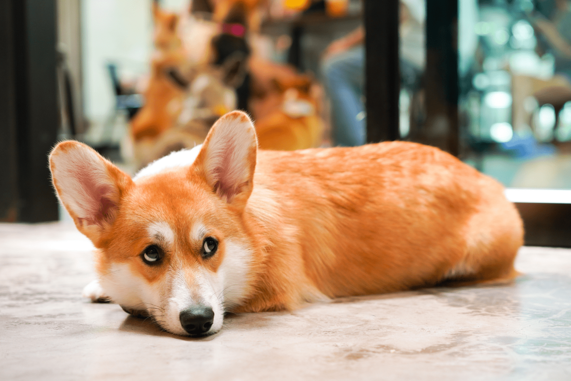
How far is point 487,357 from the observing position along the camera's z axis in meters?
1.24

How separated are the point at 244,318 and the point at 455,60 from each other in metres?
2.33

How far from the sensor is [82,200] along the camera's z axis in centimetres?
155

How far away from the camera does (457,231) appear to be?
2.01 metres

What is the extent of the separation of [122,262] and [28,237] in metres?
2.18

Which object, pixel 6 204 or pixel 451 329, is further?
pixel 6 204

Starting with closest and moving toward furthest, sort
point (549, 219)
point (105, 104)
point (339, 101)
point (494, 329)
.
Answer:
point (494, 329), point (549, 219), point (339, 101), point (105, 104)

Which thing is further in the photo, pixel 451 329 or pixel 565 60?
pixel 565 60

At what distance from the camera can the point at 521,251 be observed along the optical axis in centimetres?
285

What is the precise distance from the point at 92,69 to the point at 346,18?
4.12m

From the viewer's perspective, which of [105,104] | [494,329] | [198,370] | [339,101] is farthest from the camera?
[105,104]

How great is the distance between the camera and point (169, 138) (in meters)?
4.58

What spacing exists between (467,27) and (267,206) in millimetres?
2207

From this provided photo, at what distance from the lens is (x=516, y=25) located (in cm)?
338

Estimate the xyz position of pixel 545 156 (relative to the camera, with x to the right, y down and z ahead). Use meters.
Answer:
(1.88, -0.25, 3.69)

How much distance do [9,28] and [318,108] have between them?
2.82 m

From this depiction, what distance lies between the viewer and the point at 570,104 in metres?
3.44

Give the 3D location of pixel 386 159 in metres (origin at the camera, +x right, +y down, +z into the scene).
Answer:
(0.42, -0.13, 2.10)

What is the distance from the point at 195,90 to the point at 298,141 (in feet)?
3.35

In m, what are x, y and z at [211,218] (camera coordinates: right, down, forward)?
(-0.22, 0.09, 1.55)

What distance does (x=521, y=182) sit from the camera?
11.0ft

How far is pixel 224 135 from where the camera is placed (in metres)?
1.60
